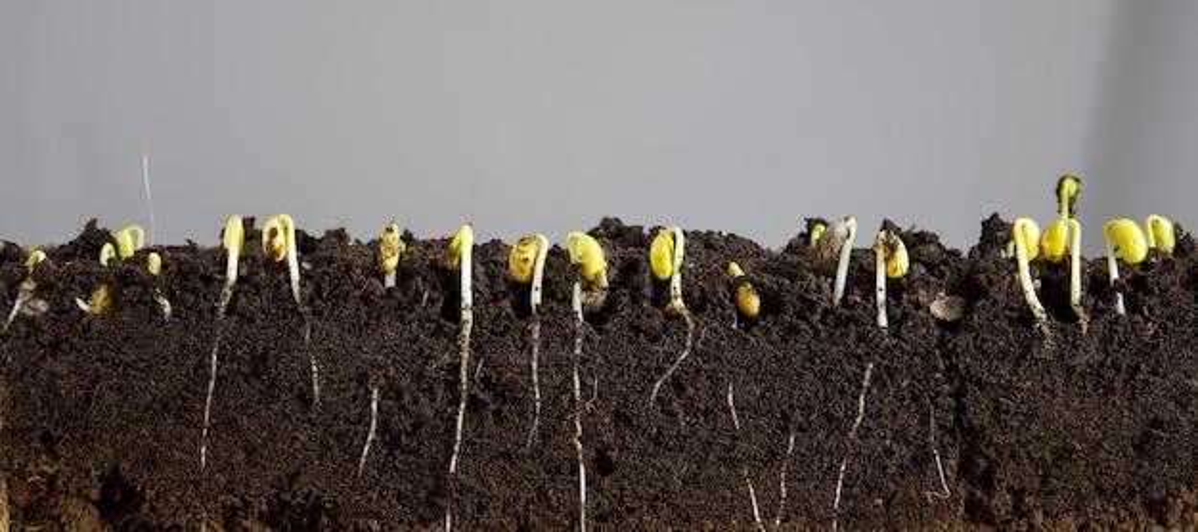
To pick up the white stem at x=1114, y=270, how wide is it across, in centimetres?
0.3 cm
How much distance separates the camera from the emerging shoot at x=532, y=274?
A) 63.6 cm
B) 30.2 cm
A
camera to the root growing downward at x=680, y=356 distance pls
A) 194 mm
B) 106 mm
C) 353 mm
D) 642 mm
D
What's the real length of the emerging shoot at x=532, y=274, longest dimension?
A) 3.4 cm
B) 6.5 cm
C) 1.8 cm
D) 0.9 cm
B
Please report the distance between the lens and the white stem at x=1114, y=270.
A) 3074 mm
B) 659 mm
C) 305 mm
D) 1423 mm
B
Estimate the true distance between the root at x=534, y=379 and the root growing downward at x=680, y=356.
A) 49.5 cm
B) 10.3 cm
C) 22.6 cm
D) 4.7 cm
D
